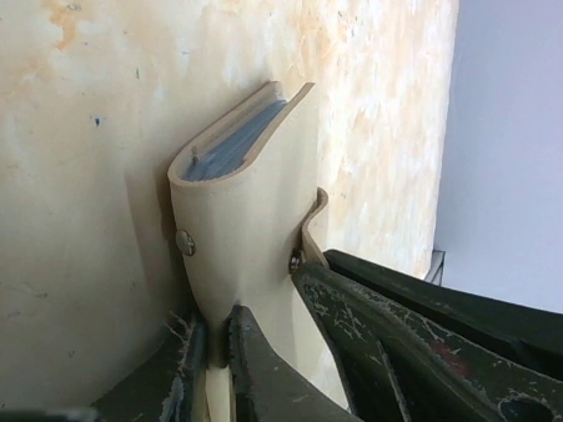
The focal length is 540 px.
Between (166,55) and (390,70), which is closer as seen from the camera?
(166,55)

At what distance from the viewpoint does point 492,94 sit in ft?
1.999

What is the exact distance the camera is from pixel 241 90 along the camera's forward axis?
6.41 inches

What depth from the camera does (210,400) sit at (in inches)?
6.21

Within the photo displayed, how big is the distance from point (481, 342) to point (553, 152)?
20.72 inches

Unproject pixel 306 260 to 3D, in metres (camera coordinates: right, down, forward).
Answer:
(0.007, 0.016, 0.174)

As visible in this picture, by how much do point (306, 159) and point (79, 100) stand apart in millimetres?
83

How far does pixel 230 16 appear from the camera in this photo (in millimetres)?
152

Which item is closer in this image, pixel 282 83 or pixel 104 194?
pixel 104 194

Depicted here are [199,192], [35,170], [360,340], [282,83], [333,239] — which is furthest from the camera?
[333,239]

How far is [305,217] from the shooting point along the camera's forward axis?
184mm

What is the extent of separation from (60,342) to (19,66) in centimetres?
5.3

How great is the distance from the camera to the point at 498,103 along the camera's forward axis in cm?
60.8

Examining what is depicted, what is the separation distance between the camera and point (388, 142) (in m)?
0.350

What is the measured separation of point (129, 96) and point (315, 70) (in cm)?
11.6

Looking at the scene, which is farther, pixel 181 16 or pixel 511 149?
pixel 511 149

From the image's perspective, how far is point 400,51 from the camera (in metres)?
0.348

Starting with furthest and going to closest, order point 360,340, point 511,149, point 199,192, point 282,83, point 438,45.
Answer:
point 511,149, point 438,45, point 282,83, point 360,340, point 199,192

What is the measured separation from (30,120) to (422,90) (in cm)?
38.4

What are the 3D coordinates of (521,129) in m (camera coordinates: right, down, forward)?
(0.249, -0.085, 0.607)

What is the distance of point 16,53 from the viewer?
0.087 m

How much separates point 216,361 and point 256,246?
36 mm

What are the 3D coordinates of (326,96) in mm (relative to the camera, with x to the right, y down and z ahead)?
(18, -47, 234)
